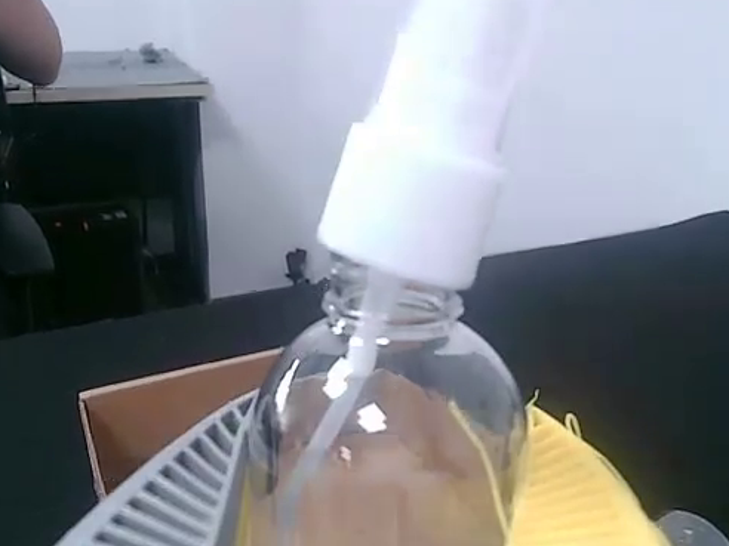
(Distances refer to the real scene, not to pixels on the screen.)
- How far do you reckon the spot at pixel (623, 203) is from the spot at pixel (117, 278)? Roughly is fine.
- 123 cm
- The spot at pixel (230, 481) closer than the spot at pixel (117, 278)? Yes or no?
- Yes
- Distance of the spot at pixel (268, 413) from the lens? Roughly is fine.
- 11 cm
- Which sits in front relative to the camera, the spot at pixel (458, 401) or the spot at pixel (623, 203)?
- The spot at pixel (458, 401)
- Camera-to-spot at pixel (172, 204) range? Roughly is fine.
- 164 cm
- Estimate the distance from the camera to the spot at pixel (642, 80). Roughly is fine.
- 76 cm
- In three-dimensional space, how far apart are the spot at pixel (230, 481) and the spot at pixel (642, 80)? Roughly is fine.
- 77 cm
